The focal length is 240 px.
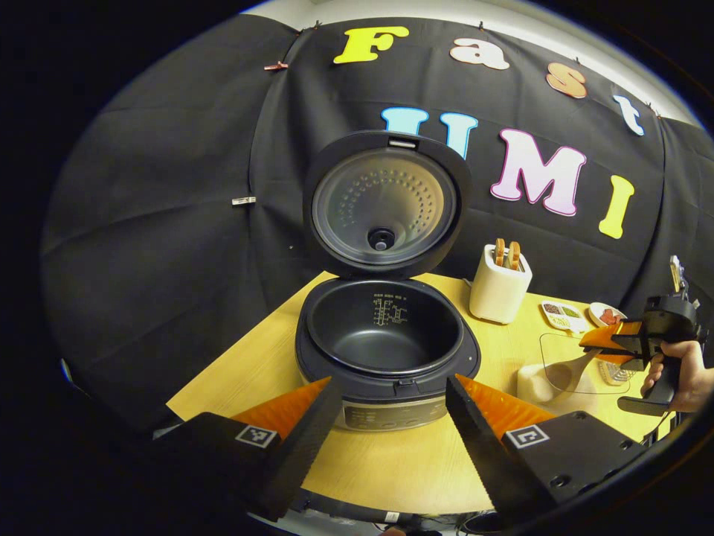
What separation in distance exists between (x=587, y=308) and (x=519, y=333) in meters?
0.42

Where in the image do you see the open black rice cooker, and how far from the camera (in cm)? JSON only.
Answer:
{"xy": [386, 339], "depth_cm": 40.8}

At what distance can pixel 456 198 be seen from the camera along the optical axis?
0.984 ft

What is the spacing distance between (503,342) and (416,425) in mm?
343

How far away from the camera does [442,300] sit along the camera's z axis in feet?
1.13

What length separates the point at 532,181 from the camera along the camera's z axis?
1.970 ft

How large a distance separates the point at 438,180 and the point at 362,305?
258 millimetres

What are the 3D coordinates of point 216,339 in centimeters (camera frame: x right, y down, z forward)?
(-58.8, 31.9, 80.7)

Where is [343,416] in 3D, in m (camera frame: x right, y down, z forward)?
(-0.022, 0.183, 0.214)

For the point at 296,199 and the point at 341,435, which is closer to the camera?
the point at 341,435

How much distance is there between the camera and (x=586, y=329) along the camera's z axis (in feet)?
1.40

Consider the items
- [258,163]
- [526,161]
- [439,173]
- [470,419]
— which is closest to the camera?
[470,419]

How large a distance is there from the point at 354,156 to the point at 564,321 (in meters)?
0.71

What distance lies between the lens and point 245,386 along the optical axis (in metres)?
0.32

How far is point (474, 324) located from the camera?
51.9 centimetres

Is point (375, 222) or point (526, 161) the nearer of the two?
point (375, 222)

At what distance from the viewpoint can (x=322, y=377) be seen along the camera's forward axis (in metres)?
0.22

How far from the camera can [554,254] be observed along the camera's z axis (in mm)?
656
